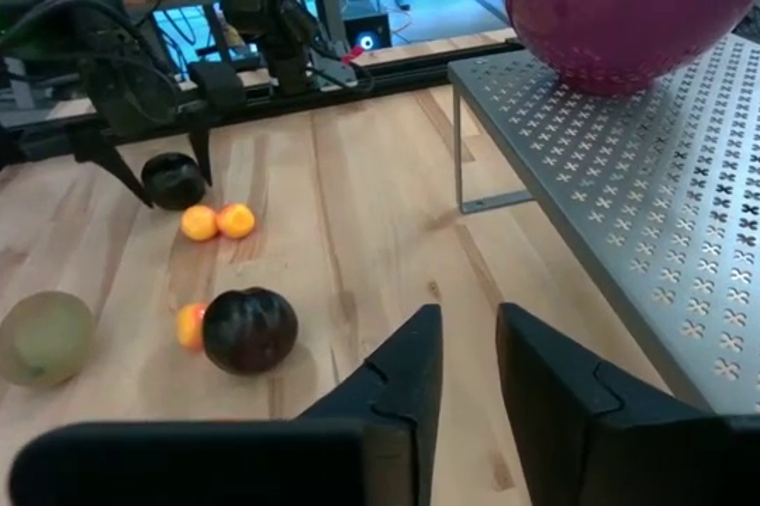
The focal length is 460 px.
Would the gripper be moving away from the small orange fruit at [199, 218] if it traveled left? True or false?
False
Which way along the left-right axis of the frame is the hand from the dark ball at [251, 323]?
right
In terms of distance from the camera, is the small orange fruit at [199, 218] closer or farther than the dark ball at [251, 323]?
farther
To place the small orange fruit at [199, 218] at the dark ball at [251, 323], would a person move it down or up in the picture?
down
